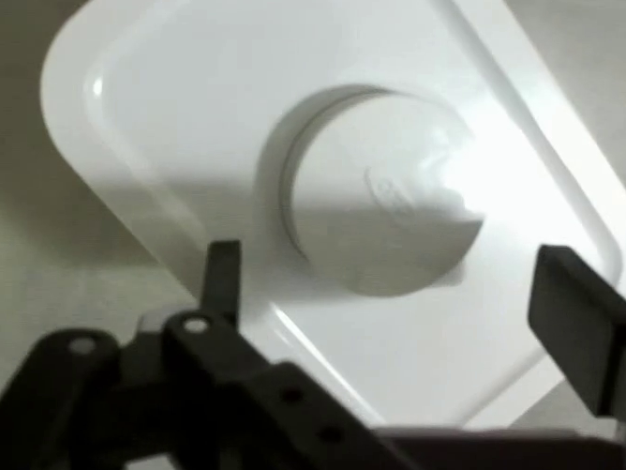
How far off is the button at [384, 189] from pixel [600, 72] in millimeters? Format: JSON
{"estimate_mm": 246}
what is distance of pixel [303, 70] to the camera
(in millimeters) Format: JSON
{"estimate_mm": 163}
How much extra distance from the camera does pixel [439, 356] have compared with the lid at [193, 66] in millimeters? Format: JSON
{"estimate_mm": 37}
What's the camera's distance to the button at [384, 189] in millimeters? Format: JSON
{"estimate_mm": 164}
Along the camera's optical axis, how much farther is pixel [315, 344] than pixel [127, 87] in millimeters? Format: JSON
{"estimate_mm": 28}
Does the camera see pixel [600, 72] at a greater distance than pixel [578, 174]? Format: JSON
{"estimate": true}
How far is pixel [315, 344] to pixel [127, 87] in millimeters? Format: JSON
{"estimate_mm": 81}
I want to know how far pixel [353, 29] is from the camera. (in millimeters) Format: JSON
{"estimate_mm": 163}
